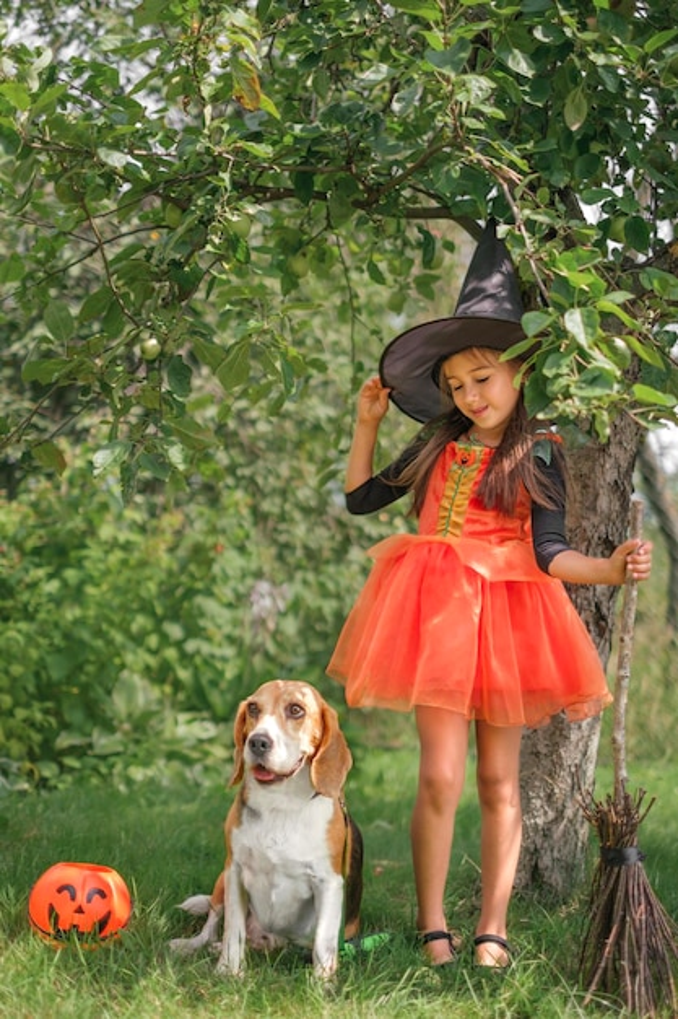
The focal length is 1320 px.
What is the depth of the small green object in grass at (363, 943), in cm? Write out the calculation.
Endpoints: (341, 951), (391, 938)
Physical span ≈ 12.1 cm
Span in pixels = √((391 − 341)² + (951 − 938)²) = 52 px
Distance = focal length × physical span / span in pixels = 1320 × 12.1 / 52 = 307.2 cm
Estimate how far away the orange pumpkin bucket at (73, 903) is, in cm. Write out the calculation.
Endpoints: (27, 905), (132, 905)
Physical span ≈ 24.1 cm
Span in pixels = 132 − 27 = 105 px
Distance = focal length × physical span / span in pixels = 1320 × 24.1 / 105 = 303.0 cm
